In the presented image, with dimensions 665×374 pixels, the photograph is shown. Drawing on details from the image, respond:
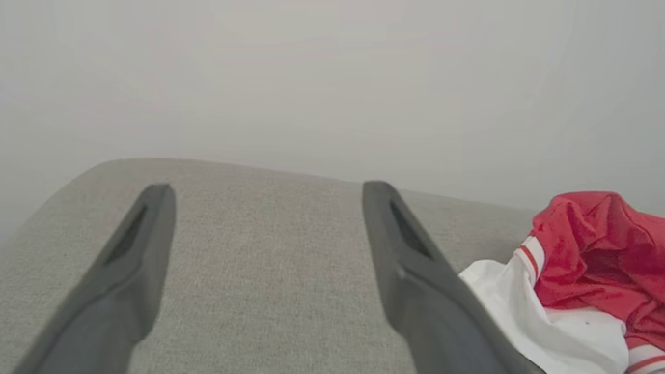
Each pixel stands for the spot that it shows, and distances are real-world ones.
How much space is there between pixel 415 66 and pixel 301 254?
0.362 metres

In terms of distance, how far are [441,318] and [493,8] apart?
0.625 metres

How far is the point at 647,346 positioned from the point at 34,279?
0.434 meters

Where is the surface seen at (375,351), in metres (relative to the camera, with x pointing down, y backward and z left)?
(0.104, -0.325, -0.026)

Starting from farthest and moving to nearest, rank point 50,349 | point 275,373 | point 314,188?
point 314,188 > point 275,373 > point 50,349

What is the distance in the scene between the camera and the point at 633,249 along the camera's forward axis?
36.2 cm

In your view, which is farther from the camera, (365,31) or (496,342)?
(365,31)

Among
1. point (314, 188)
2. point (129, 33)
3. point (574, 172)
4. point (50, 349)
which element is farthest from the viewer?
point (574, 172)

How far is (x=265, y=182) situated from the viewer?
0.486 metres

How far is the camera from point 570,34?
64.0 cm

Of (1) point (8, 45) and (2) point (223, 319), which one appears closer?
(2) point (223, 319)

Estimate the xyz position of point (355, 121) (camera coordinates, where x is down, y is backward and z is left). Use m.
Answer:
(-0.094, -0.683, -0.032)

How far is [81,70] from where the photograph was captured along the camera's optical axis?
632 mm

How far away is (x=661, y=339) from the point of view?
36.3 centimetres

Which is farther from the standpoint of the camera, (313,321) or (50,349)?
(313,321)

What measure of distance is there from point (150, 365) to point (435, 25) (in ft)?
1.708

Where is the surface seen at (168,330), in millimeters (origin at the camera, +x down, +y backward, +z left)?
(95, -316, 108)

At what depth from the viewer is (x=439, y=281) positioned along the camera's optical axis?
8.0 cm

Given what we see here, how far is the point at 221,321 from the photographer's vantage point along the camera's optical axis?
1.079ft

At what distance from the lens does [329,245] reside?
405 mm

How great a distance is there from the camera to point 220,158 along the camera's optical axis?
2.320ft

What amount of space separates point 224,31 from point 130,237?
57.9 centimetres

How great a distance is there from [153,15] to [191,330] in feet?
1.474
